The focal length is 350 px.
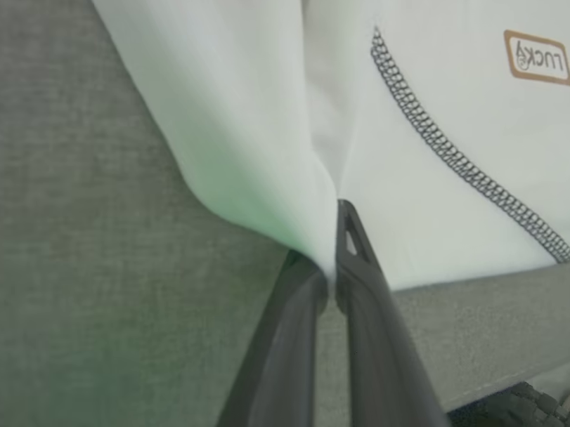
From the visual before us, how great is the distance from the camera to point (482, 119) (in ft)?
0.433

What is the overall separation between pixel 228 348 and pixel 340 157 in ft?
0.233

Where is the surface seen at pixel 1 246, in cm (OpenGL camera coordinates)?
(-7.1, -0.8, -9.1)

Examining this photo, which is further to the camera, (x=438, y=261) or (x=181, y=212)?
(x=438, y=261)

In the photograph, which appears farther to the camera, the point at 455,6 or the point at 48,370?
the point at 455,6

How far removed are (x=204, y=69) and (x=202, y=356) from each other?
0.278 feet

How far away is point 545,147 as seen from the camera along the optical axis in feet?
0.470

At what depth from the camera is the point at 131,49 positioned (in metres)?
0.093

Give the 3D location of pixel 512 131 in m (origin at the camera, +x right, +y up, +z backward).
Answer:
(0.099, 0.036, -0.137)

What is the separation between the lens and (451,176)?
0.130 metres

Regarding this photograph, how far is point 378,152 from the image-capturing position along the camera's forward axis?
0.395 feet

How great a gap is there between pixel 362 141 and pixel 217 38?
57 mm

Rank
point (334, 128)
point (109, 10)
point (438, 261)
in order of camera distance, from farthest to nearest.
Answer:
point (438, 261), point (334, 128), point (109, 10)

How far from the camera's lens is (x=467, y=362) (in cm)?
14.5

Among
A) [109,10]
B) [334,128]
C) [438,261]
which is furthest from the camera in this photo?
[438,261]

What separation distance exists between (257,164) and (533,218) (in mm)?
131

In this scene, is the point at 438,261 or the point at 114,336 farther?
the point at 438,261

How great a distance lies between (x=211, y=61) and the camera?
93 mm

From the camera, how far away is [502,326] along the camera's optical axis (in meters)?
0.148

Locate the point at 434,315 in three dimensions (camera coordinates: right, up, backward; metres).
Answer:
(0.060, -0.041, -0.136)

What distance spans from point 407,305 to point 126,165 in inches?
4.29

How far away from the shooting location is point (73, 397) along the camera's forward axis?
0.102 m
